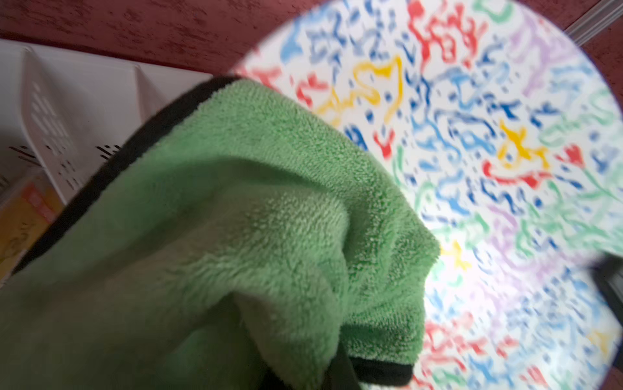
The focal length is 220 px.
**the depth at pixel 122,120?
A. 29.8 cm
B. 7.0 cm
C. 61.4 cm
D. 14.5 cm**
A

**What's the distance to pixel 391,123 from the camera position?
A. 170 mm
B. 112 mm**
B

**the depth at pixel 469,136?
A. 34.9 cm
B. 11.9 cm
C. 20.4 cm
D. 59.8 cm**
B

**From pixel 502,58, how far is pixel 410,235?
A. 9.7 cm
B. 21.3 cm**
A

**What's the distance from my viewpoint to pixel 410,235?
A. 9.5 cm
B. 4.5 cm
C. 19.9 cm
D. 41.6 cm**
A

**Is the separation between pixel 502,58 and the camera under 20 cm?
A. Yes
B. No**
A

